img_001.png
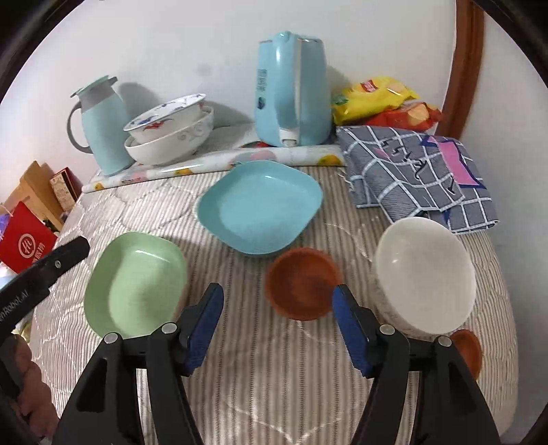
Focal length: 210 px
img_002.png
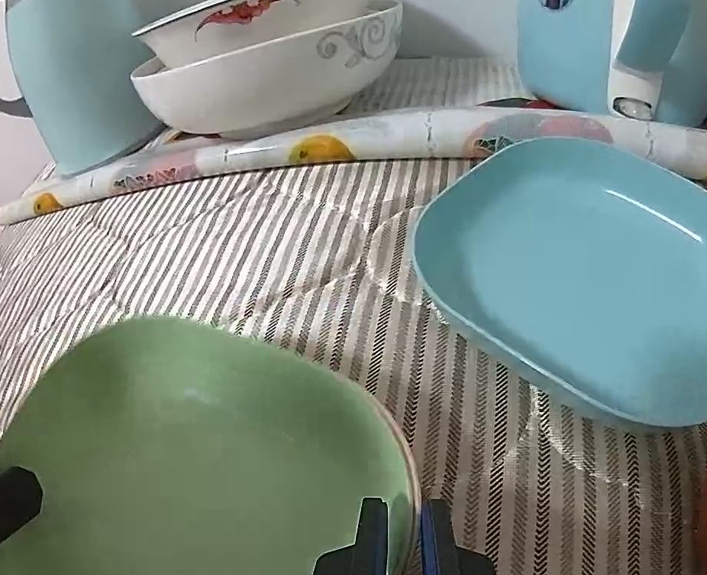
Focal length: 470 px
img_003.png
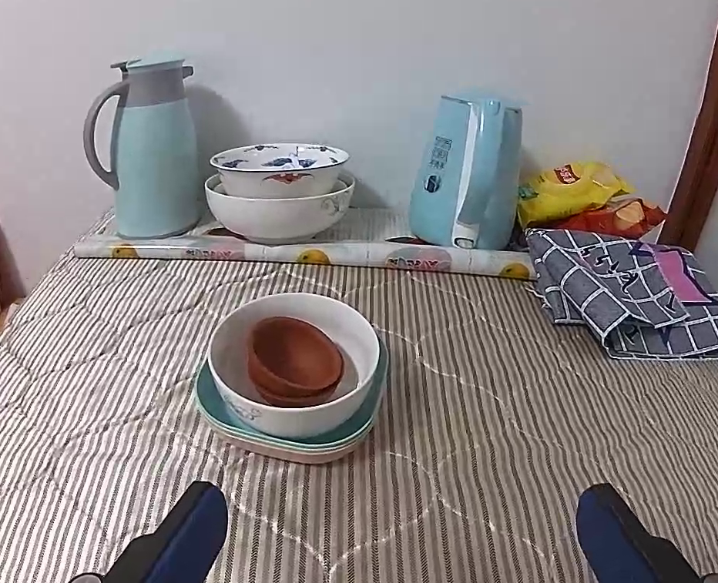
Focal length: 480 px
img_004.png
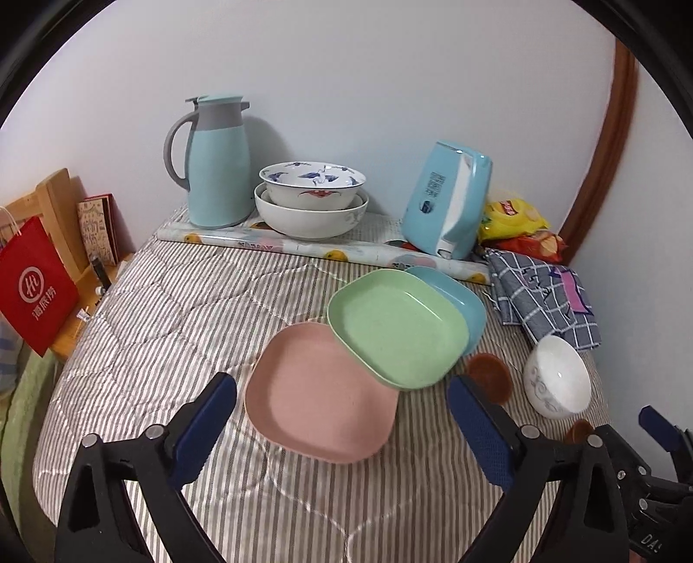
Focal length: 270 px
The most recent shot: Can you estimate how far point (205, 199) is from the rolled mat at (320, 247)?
0.226 m.
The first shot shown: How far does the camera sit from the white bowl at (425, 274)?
0.189 m.
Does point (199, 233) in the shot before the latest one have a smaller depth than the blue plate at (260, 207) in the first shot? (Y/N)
N.
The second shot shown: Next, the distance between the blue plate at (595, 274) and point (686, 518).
0.109 m.
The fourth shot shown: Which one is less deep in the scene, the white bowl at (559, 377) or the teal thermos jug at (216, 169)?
The white bowl.
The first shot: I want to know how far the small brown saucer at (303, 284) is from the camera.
0.209 m.
